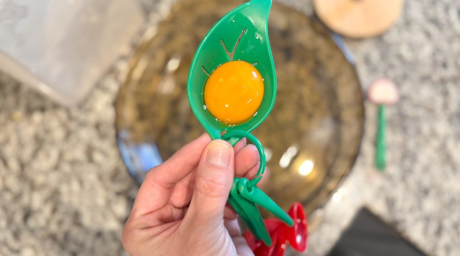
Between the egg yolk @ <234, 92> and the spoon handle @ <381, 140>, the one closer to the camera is the egg yolk.
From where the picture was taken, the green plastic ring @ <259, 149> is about 31.6 cm away.
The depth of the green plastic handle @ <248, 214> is 32.0 cm.
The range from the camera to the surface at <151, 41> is 41.2 cm.
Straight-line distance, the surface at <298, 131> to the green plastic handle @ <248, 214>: 13.3 cm.
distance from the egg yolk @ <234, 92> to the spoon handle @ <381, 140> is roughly 17.5 cm
